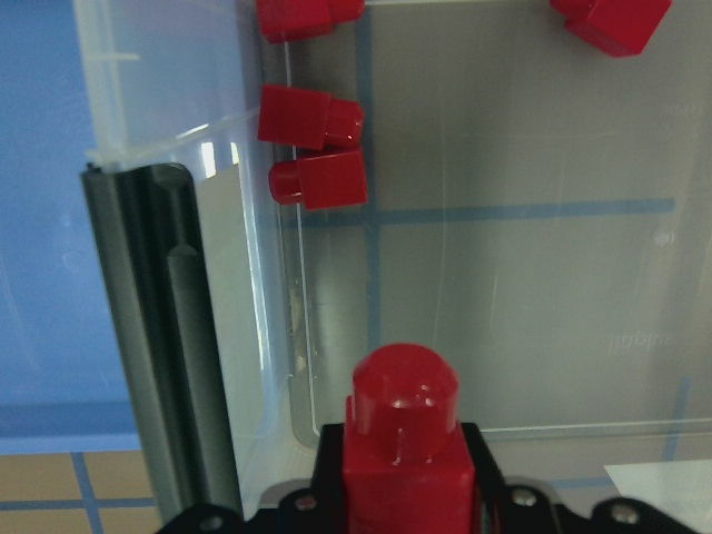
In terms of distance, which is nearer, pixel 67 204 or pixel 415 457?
pixel 415 457

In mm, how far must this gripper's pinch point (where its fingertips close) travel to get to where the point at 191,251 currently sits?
95

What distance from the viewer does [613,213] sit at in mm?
348

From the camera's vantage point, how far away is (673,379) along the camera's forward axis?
0.390 meters

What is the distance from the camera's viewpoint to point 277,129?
0.288 meters

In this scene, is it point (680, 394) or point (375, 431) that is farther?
point (680, 394)

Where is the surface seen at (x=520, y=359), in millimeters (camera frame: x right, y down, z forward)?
(120, 68, 386)

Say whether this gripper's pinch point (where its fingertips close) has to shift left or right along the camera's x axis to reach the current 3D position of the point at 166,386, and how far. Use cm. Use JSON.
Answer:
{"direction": "left", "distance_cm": 8.2}

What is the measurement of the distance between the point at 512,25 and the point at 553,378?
0.250m

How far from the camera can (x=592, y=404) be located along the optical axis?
39.9 cm

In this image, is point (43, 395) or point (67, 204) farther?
point (43, 395)

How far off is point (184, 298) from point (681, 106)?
1.051 ft

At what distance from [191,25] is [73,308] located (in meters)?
0.244

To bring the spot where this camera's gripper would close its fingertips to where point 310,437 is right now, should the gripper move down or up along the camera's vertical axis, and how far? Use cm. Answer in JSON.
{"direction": "down", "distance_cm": 7.5}

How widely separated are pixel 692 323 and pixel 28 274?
0.473 m

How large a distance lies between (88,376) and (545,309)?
34.1 cm

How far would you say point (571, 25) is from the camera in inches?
11.56

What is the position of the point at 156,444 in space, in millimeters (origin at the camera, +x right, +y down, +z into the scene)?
(-76, 65, 192)

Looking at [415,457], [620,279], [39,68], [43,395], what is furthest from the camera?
[43,395]

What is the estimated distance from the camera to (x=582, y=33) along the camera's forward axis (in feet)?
0.976

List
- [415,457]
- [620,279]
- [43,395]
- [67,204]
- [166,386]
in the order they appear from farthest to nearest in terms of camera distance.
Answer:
1. [43,395]
2. [620,279]
3. [67,204]
4. [166,386]
5. [415,457]

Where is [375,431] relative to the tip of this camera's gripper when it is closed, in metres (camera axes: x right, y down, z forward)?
(-0.008, -0.018, -0.035)

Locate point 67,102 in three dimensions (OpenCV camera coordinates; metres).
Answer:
(-0.180, -0.103, 0.319)

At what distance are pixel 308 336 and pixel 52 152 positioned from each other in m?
0.206

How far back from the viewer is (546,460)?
41.5 cm

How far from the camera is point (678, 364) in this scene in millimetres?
386

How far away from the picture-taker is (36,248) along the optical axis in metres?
0.350
